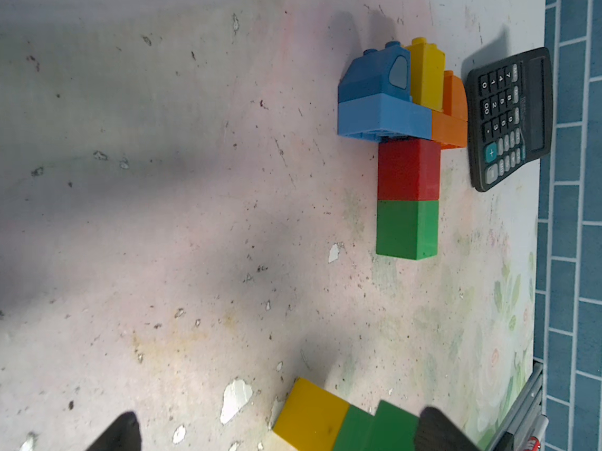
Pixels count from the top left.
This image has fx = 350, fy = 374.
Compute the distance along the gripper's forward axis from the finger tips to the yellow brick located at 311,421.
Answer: 6.1 centimeters
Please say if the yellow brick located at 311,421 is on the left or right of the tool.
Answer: right
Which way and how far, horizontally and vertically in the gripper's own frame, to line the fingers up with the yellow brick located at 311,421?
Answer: right: 1.7 centimeters, down: 9.1 centimeters
